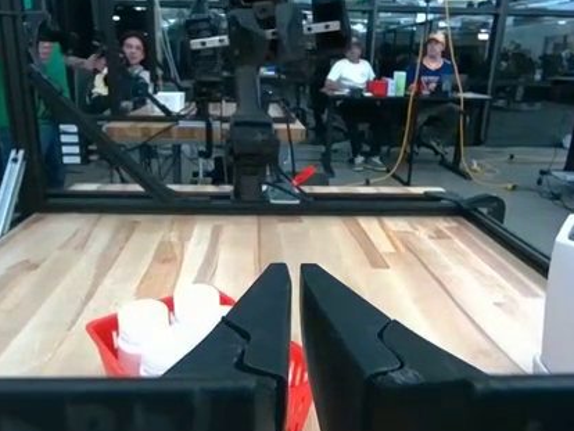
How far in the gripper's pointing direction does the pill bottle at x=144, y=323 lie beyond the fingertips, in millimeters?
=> Roughly 169 mm.
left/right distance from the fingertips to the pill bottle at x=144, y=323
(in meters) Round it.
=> That's 0.09 m to the left.
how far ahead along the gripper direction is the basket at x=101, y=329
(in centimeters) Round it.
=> Looks like 19 cm.
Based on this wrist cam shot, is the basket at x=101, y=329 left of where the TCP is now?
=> Yes
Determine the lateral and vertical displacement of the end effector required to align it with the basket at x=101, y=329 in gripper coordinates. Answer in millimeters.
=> It's 128 mm to the left and 144 mm down.
